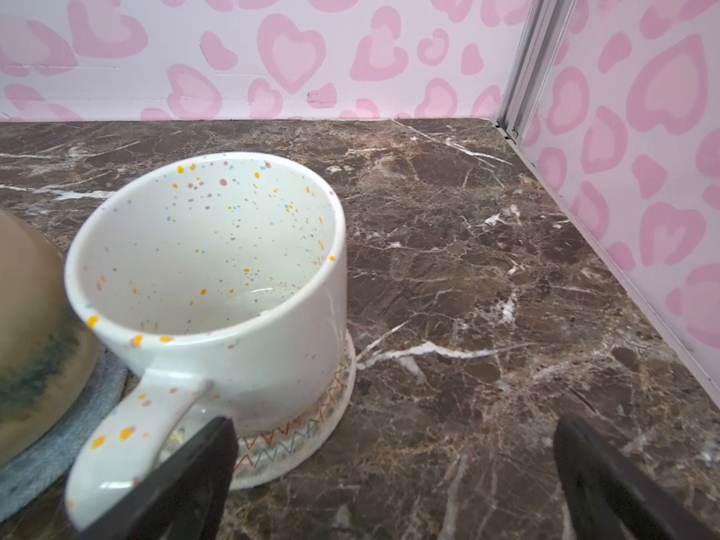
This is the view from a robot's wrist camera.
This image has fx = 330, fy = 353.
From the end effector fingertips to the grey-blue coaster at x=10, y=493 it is 17.3 centimeters.
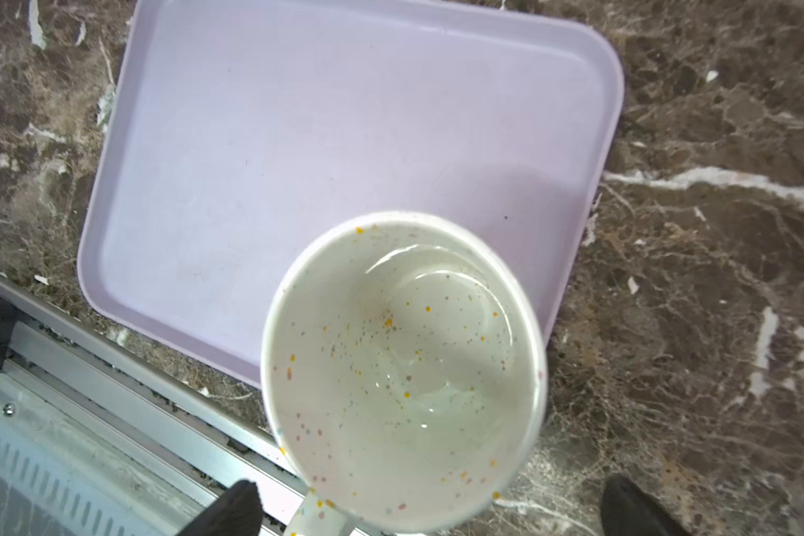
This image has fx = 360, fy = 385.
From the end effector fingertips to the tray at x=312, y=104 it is 21.3 centimeters.
